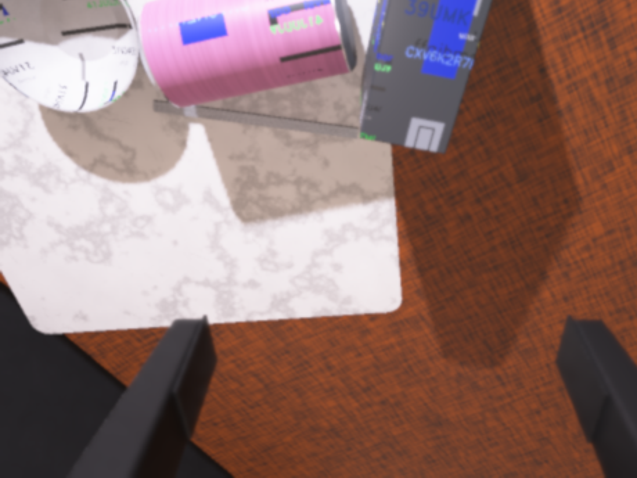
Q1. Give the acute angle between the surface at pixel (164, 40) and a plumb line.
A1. 66 degrees

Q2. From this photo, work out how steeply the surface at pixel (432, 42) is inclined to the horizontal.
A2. 0 degrees

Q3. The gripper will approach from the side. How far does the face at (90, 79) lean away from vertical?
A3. 47 degrees

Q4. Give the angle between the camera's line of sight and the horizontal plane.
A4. 56 degrees

